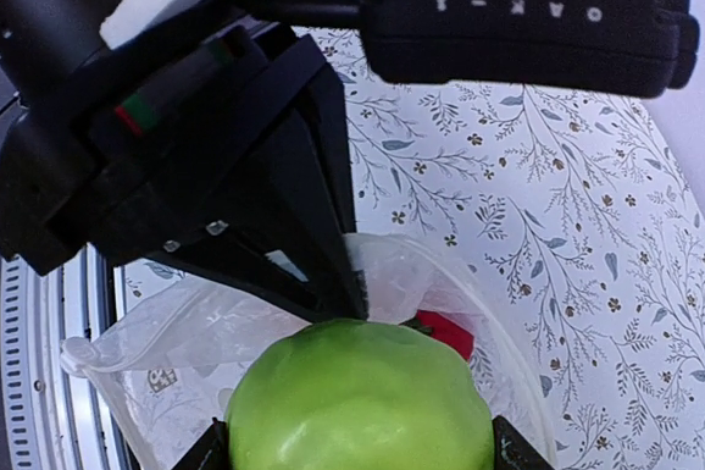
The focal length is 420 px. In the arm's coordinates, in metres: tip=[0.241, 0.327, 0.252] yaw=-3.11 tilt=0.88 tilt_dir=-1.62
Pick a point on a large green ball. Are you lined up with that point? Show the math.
Large green ball: pixel (359, 429)
Where the gripper would land if lowered straight down: (359, 442)
Offset right in the picture ≈ -0.003 m
Offset up in the picture ≈ 0.004 m
Picture right, in the arm's axes = (cos(yaw), sin(yaw)) = (cos(-3.11), sin(-3.11)) = (-1.000, -0.032)
Picture up, in the arm's axes = (-sin(yaw), cos(yaw)) = (0.032, -1.000)
Move = offset right * picture right + offset up * picture up = -0.003 * (-1.000, -0.032) + 0.004 * (0.032, -1.000) = (0.003, -0.004) m
Target = tip + move = (0.241, 0.327) + (0.003, -0.004) = (0.244, 0.323) m
Distance to move = sqrt(0.003^2 + (-0.004)^2) = 0.005 m
Lined up (within 0.02 m)? 0.005 < 0.02, so yes
